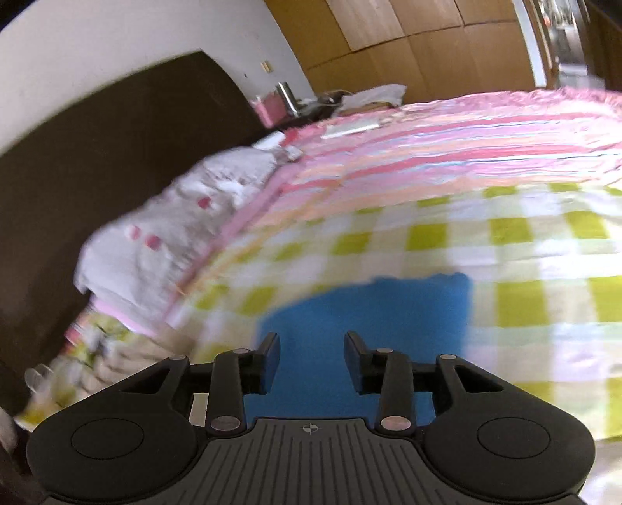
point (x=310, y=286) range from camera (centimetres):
38.6
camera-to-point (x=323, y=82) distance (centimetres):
190.3
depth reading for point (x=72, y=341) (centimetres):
59.5
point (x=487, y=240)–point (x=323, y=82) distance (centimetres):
213.2
